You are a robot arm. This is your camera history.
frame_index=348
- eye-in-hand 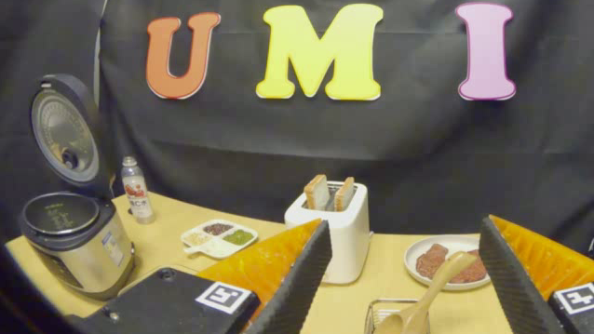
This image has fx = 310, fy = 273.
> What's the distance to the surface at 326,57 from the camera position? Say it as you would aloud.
Thirty inches.
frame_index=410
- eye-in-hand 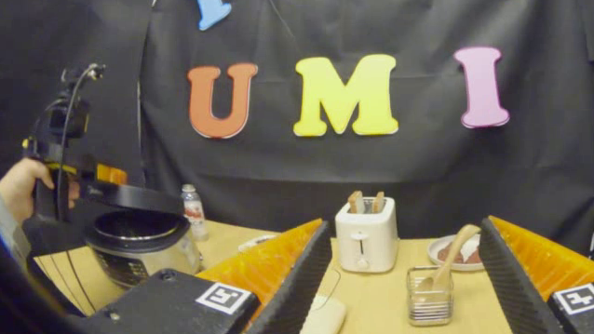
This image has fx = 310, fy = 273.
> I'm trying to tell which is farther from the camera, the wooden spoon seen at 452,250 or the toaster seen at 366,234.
The toaster.
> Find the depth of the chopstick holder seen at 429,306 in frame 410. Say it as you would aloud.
Sixteen inches.
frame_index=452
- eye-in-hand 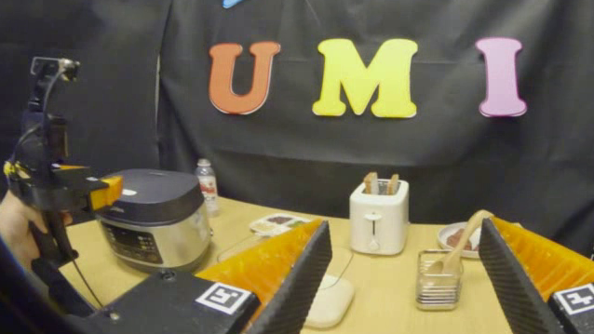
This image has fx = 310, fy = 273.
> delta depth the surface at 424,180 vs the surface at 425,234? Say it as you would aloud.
Seven inches.
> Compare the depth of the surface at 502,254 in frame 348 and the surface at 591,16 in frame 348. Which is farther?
The surface at 591,16 in frame 348.
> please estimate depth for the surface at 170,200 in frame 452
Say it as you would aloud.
Twenty inches.
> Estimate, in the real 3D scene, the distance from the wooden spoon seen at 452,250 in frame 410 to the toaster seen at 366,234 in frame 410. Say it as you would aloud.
Nine inches.
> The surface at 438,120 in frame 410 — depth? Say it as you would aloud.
Thirty-four inches.
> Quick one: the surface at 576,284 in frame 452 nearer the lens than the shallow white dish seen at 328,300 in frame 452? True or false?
True.
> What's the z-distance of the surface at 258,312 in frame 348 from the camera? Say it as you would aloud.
Four inches.
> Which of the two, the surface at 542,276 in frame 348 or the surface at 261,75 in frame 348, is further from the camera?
The surface at 261,75 in frame 348.
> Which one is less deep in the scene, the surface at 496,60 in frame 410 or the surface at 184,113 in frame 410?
The surface at 496,60 in frame 410.
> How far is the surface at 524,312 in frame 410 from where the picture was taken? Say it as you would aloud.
Three inches.
